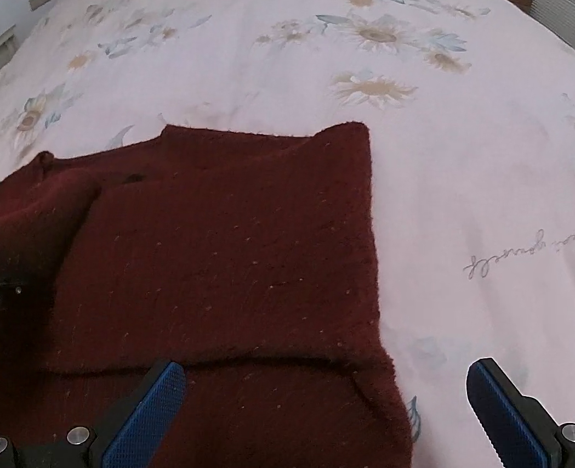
The estimated depth of the point at column 449, row 111 from the camera is 29.1cm.
The point at column 101, row 96 and the point at column 292, row 195 are 36.8cm apart.
Between the point at column 292, row 195 and the point at column 101, row 96, the one that lies farther from the camera is the point at column 101, row 96.
The distance from the camera to the point at column 358, row 15 is 46.3cm.
Measured point to point, the point at column 225, row 345 and the point at column 281, row 149 are 15.1cm apart.
The point at column 225, row 345 has a depth from the camera of 17.6cm.
The point at column 520, row 203 lies at roughly 22.3cm from the camera.
The straight-line distance between the point at column 449, row 111 and the point at column 358, row 15 is 29.7cm.
